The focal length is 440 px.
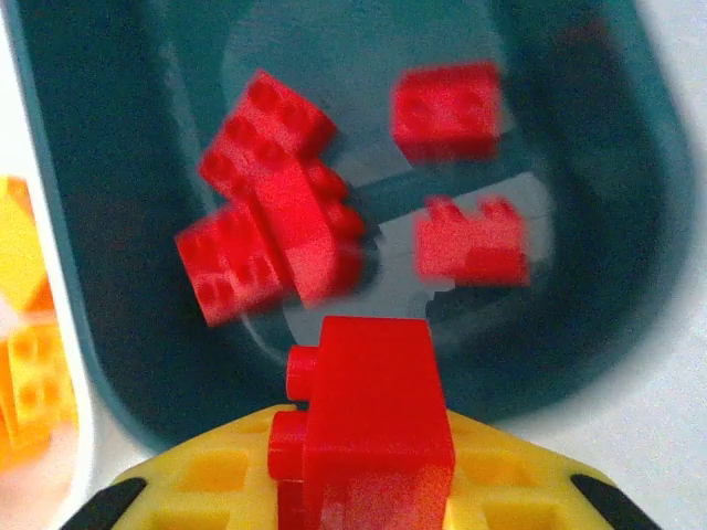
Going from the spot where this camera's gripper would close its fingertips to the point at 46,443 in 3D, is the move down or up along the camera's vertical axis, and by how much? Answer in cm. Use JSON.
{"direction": "down", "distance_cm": 5.4}

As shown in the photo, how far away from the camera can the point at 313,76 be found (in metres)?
0.182

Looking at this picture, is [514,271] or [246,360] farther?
[246,360]

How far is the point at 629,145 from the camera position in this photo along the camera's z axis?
10.6 cm

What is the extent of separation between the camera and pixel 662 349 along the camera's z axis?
14.1 cm

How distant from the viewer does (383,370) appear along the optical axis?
71mm

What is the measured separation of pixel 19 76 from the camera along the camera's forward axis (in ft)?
0.471

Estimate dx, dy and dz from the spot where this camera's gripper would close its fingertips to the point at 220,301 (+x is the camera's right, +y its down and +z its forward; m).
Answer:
(-0.045, -0.023, 0.053)

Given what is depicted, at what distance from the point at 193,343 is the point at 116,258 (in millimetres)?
42

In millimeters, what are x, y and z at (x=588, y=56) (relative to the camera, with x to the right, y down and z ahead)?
(63, -55, 112)

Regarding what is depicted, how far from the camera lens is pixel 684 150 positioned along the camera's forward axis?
9.2cm

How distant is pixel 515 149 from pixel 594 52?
4.7 cm

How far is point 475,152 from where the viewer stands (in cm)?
15.3

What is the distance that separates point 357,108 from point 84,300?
0.396ft

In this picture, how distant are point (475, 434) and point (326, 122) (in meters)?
0.127

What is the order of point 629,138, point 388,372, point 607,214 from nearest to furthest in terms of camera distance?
point 388,372 < point 629,138 < point 607,214

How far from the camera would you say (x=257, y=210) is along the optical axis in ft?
0.482

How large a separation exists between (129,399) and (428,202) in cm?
12.0

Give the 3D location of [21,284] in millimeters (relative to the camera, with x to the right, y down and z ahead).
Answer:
(-123, 7, 161)

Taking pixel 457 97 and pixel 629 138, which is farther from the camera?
pixel 457 97

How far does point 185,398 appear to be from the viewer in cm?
14.5

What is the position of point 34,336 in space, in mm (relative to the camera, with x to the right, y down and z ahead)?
(-142, 32, 194)

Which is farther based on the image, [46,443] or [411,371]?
[46,443]

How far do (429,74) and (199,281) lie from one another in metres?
0.106

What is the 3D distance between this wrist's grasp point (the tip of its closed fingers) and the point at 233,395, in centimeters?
7.9

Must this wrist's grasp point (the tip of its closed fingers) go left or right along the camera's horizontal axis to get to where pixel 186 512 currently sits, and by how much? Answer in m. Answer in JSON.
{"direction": "left", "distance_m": 0.023}

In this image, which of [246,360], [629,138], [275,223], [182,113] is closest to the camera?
[629,138]
